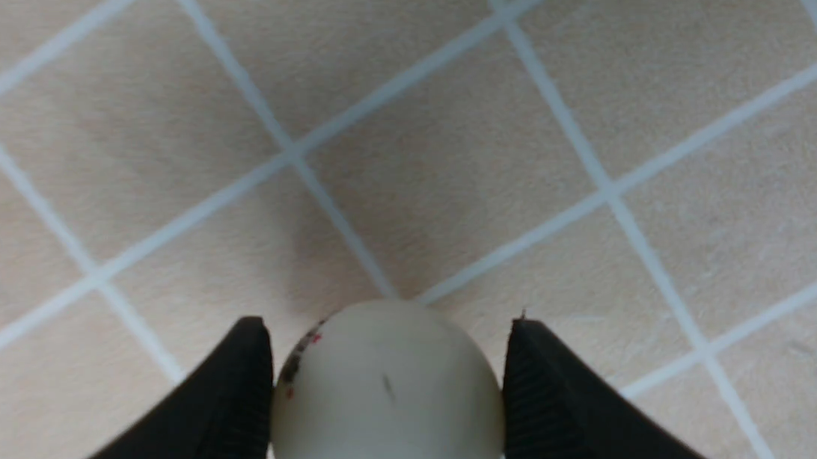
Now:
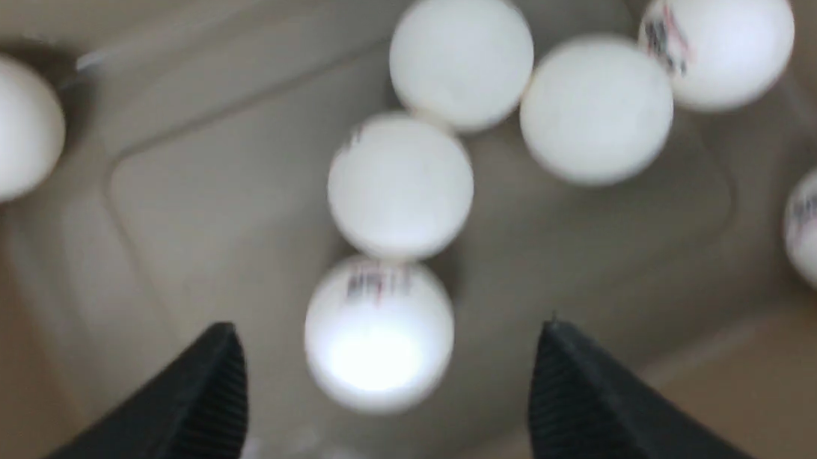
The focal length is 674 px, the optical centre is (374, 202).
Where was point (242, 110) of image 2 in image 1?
out of view
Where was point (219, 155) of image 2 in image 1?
out of view
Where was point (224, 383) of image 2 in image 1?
on the gripper
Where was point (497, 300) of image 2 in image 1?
out of view
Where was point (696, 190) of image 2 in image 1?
out of view
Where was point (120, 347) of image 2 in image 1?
out of view
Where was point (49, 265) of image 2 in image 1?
out of view
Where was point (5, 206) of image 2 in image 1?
out of view
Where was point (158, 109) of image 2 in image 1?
out of view
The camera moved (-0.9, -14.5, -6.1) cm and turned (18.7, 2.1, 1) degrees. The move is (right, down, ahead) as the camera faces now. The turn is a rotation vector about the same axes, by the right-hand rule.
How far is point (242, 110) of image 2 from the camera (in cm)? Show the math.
In image 1: out of view, so can't triangulate
Estimated depth ≈ 21.0 cm
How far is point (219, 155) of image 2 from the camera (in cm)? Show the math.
In image 1: out of view, so can't triangulate
Estimated depth ≈ 20.8 cm
